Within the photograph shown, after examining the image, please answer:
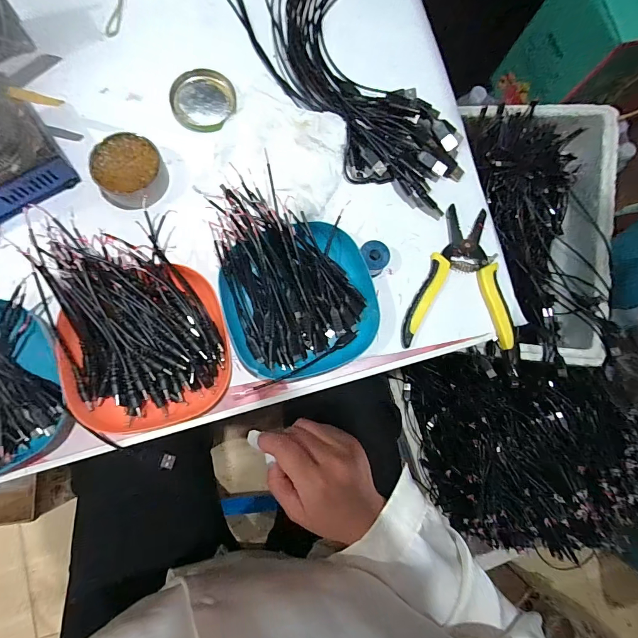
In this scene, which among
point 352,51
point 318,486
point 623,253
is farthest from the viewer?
point 623,253

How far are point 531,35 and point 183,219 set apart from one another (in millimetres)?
700

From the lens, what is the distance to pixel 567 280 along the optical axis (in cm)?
58.9

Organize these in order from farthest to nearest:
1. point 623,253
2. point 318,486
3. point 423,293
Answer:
1. point 623,253
2. point 423,293
3. point 318,486

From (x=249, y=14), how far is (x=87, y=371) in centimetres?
41.3

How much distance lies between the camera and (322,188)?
37.9 centimetres

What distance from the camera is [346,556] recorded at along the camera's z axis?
32.4 cm

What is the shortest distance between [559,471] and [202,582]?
21.82 inches

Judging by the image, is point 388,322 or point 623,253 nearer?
point 388,322

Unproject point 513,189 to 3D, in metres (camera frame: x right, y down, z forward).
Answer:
(0.314, -0.209, 0.588)

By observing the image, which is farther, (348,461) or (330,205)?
(330,205)

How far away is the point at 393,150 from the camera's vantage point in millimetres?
387

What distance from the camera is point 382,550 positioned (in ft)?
1.058

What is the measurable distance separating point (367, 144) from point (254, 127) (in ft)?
0.391

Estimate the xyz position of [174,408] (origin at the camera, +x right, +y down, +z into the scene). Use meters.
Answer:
(-0.131, 0.081, 0.331)

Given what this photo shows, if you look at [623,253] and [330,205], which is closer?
[330,205]

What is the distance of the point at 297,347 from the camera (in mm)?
343

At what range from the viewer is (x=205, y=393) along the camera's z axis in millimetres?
336

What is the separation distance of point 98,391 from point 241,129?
290 millimetres

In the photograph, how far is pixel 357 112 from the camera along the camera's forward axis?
38.8cm

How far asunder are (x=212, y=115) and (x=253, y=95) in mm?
48

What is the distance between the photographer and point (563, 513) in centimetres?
56.9

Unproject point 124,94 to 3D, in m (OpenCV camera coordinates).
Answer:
(-0.203, -0.234, 0.382)
